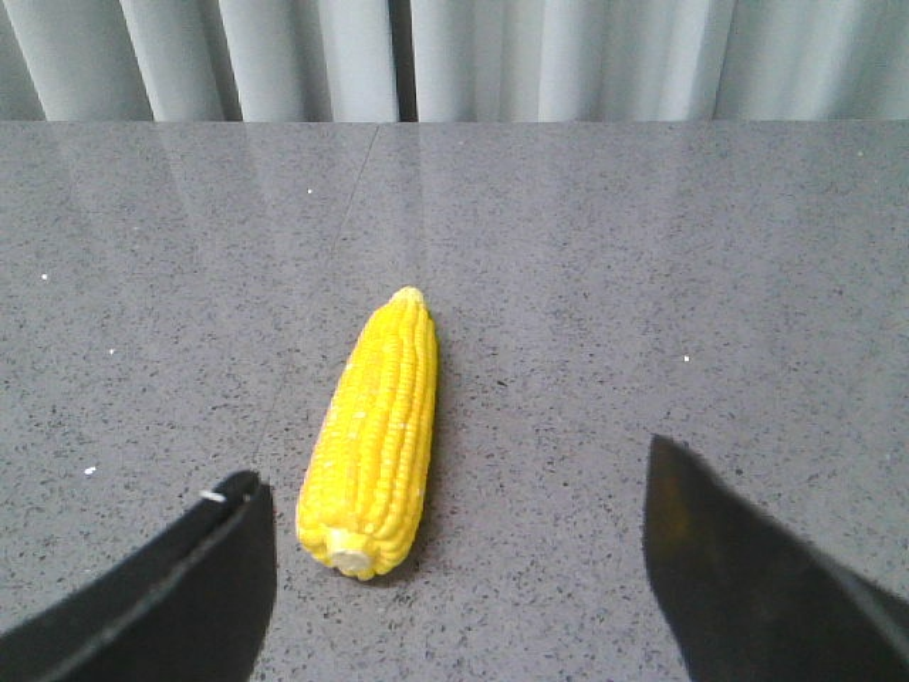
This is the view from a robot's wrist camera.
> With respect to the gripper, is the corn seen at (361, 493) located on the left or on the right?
left
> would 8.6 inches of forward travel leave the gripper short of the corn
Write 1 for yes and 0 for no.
0
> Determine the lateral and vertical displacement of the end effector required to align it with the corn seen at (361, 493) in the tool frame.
left: 1.5 inches; down: 3.4 inches
